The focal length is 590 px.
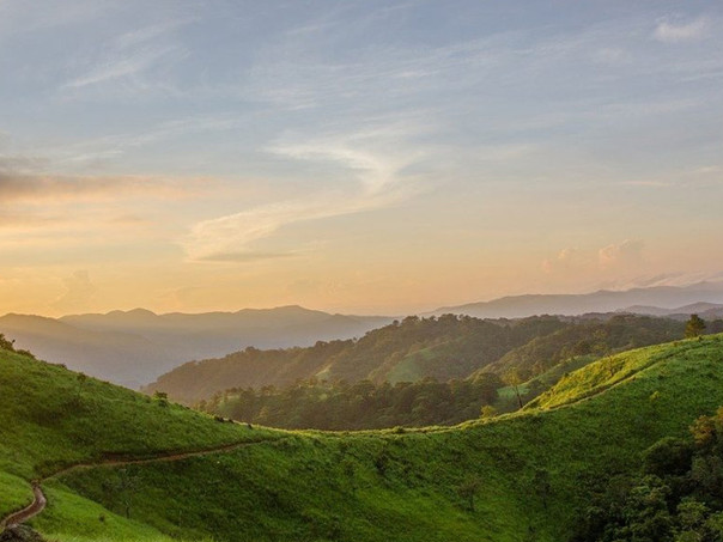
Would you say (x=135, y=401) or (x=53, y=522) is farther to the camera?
(x=135, y=401)

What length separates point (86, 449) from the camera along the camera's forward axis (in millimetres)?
48780

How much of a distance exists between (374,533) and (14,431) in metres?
30.8

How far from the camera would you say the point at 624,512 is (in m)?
55.5

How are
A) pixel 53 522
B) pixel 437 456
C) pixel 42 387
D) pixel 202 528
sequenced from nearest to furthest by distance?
pixel 53 522, pixel 202 528, pixel 42 387, pixel 437 456

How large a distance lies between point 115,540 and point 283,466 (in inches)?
1095

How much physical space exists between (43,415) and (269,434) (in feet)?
72.4

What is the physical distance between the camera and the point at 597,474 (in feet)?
221

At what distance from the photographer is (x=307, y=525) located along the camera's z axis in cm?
4938

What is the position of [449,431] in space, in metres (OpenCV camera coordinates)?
(11.22, 20.48, 75.28)

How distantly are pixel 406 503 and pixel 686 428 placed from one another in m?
40.6

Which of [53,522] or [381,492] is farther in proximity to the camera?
[381,492]

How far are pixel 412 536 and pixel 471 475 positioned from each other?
15678 mm

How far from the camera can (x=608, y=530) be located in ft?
179

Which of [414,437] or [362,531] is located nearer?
[362,531]

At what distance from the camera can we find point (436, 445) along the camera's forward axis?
70265 mm

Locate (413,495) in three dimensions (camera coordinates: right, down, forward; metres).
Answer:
(5.16, 22.36, 58.66)

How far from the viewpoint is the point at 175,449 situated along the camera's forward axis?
5309cm

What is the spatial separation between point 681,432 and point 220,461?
56.4 metres

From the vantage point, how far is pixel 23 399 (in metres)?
52.3

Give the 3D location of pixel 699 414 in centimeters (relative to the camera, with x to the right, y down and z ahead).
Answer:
(4382, 1862, 7671)

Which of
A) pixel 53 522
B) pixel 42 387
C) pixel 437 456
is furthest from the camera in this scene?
pixel 437 456

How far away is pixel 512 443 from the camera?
7307 centimetres
